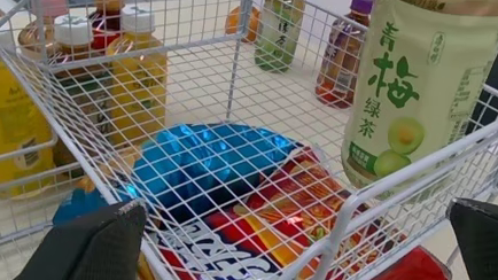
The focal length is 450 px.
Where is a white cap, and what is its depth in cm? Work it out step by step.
Position in the image: (74, 31)
Endpoints: (54, 30), (91, 30)
Size in pixels = 91 − 54 = 37 px
Actual size ≈ 2.8 cm
Depth = focal length × actual size ÷ size in pixels = 450 × 2.8 ÷ 37 = 34.1 cm
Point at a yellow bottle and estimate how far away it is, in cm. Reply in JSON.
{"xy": [140, 75], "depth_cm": 40.0}
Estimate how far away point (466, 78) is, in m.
0.201
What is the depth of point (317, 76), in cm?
69.5
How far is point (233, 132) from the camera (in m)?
0.360
